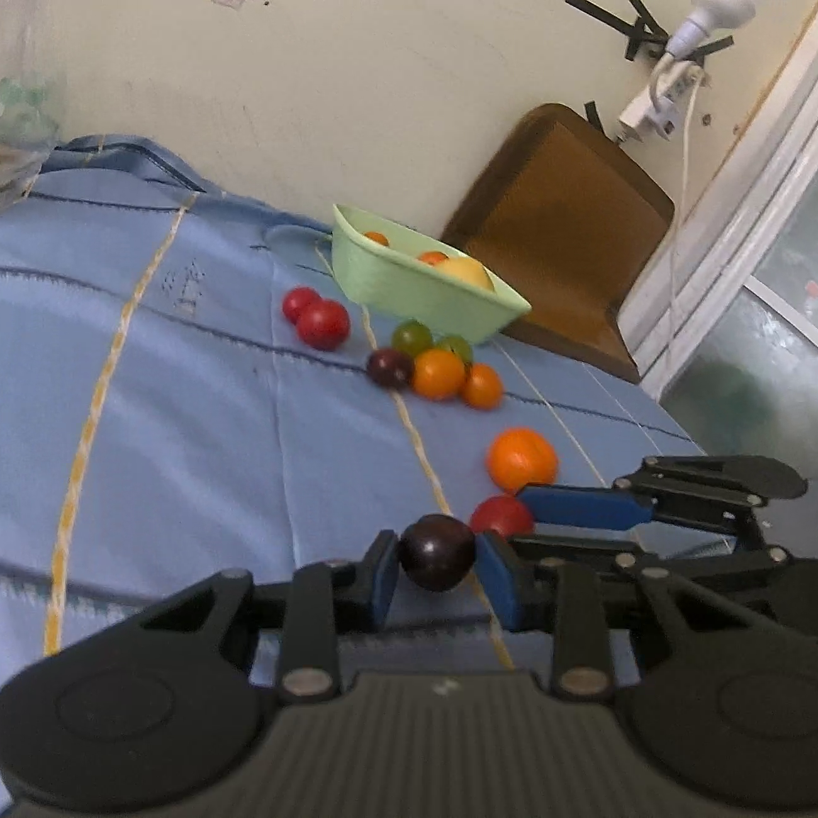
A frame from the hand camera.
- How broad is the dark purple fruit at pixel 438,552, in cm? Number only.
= 2.6
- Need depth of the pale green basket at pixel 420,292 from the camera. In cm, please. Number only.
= 33.9
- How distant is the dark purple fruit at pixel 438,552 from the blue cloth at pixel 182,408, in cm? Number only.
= 11.8
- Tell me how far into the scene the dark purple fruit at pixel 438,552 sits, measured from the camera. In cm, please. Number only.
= 14.8
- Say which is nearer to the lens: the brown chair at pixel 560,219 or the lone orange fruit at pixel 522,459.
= lone orange fruit
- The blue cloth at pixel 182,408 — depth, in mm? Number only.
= 170
